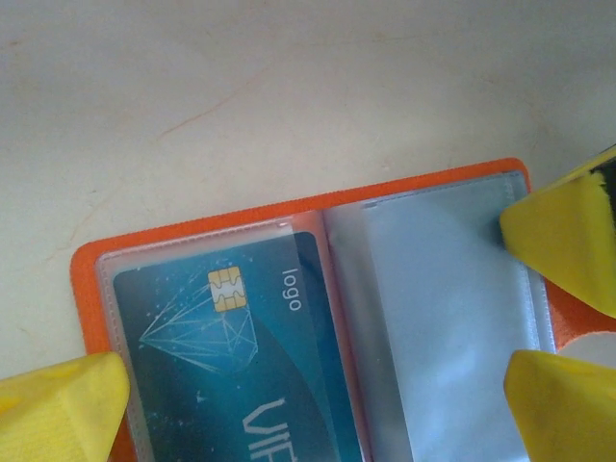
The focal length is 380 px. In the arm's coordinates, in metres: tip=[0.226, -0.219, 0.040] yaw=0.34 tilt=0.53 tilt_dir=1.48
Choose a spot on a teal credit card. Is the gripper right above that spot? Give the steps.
Teal credit card: pixel (238, 375)
Spot straight below the gripper: (296, 345)
Error right in the picture ≈ -0.018 m
Error up in the picture ≈ -0.009 m
Picture right, in the arm's axes = (cos(yaw), sin(yaw)) = (cos(0.34), sin(0.34)) = (0.943, 0.333)
Picture up, in the arm's axes = (-sin(yaw), cos(yaw)) = (-0.333, 0.943)
Move = error right × picture right + error up × picture up = -0.018 × (0.943, 0.333) + (-0.009) × (-0.333, 0.943) = (-0.014, -0.014) m
New position = tip + move = (0.226, -0.219) + (-0.014, -0.014) = (0.212, -0.233) m
Distance to move = √((-0.014)² + (-0.014)²) = 0.01980 m
Lined up (within 0.02 m)? 0.01980 < 0.02, so yes
